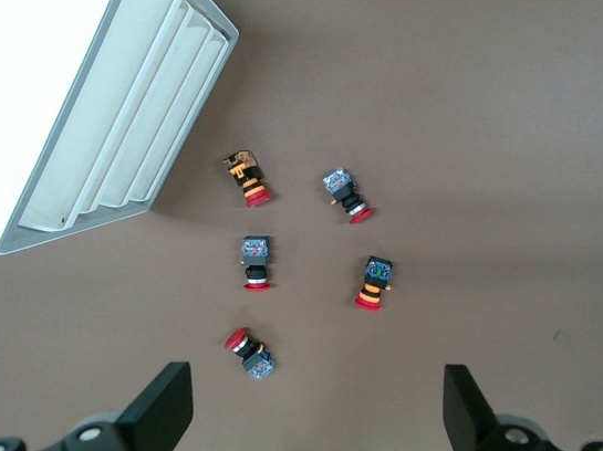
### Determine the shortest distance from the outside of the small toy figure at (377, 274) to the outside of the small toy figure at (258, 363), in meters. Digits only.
0.157

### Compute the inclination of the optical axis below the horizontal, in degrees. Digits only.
79

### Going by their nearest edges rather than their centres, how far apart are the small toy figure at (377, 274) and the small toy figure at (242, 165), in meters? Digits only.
0.167

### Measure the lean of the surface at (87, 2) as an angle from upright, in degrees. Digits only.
89

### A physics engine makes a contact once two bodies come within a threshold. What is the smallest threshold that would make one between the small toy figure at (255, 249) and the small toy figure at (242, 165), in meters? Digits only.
0.043

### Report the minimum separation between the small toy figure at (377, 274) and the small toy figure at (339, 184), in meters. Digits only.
0.058

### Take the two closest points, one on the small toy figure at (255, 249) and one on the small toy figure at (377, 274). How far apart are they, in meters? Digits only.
0.129

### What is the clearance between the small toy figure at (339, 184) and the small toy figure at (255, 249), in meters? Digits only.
0.107

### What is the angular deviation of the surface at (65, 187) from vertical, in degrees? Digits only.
5

